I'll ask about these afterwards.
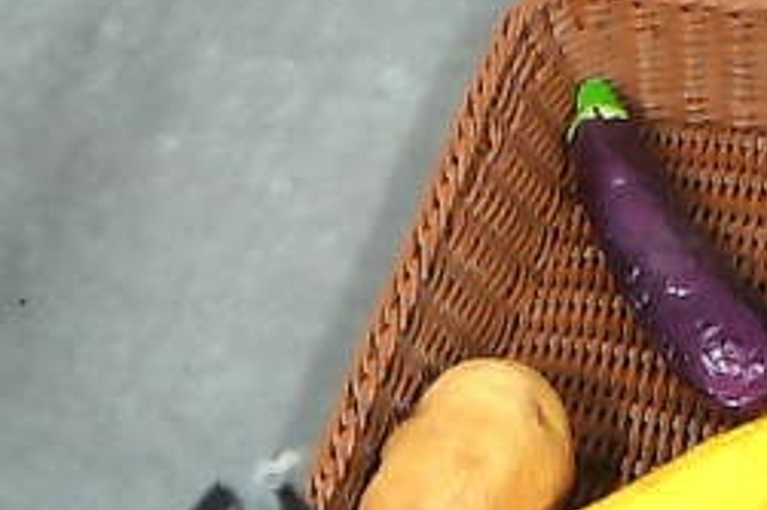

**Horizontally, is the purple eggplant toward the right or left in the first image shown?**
right

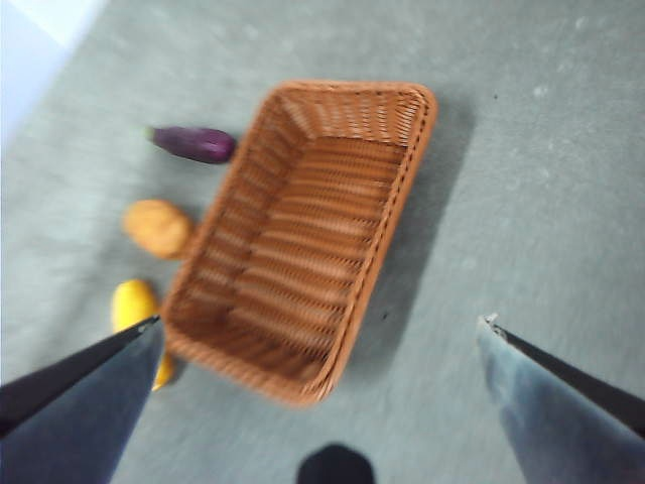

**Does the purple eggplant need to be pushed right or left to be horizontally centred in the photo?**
right

